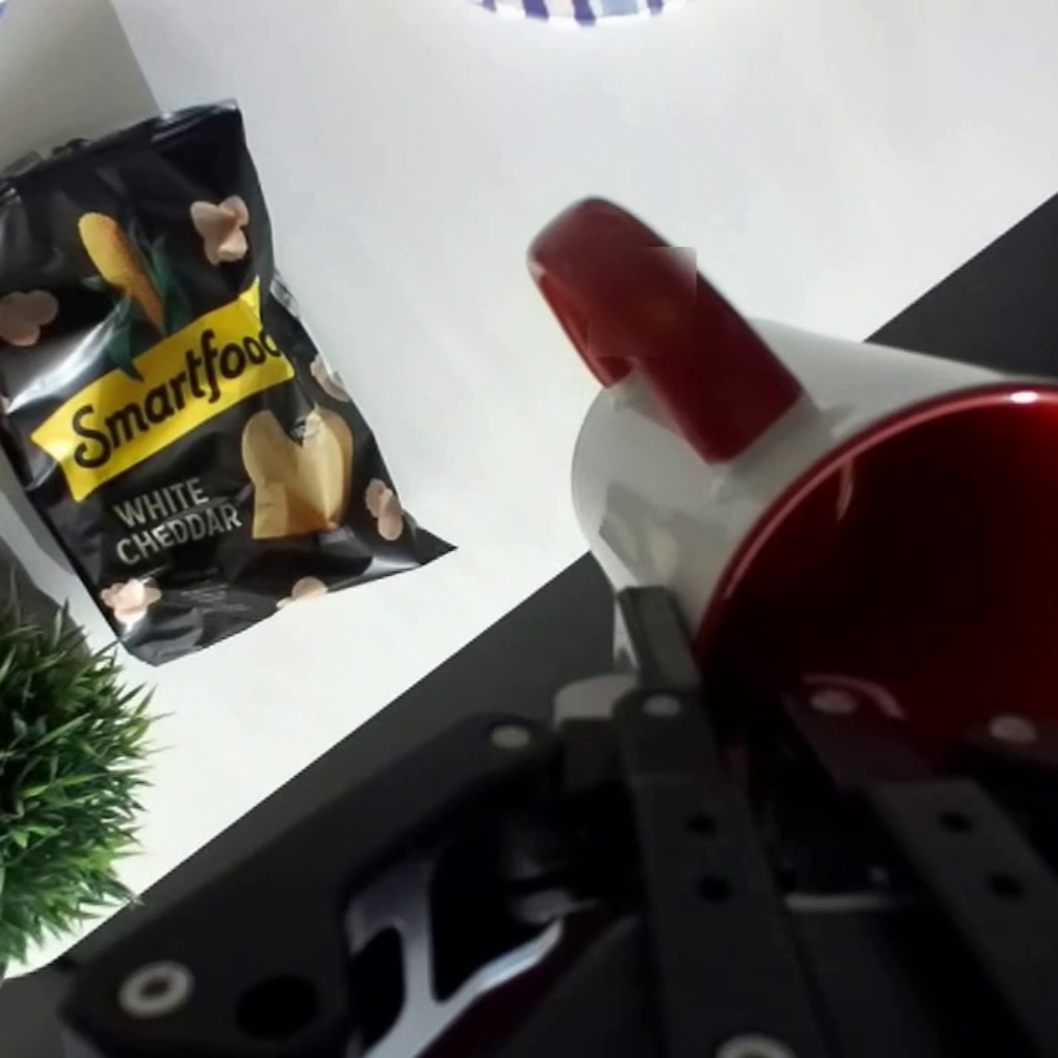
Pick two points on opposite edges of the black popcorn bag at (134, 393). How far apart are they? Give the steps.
Real size ≈ 16.2 cm
Edges: (24, 165), (247, 627)
Apparent size = √((247 - 24)² + (627 - 165)²) = 513 px
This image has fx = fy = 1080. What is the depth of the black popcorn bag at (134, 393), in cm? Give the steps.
Distance from the camera = focal length · real size / apparent size = 1080 · 16.2 / 513 = 34.1 cm
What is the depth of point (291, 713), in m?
0.446
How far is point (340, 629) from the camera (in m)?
0.428
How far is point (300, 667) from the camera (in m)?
0.435
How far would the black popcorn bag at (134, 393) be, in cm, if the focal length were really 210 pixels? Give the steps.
Distance from the camera = focal length · real size / apparent size = 210 · 16.2 / 513 = 6.6 cm
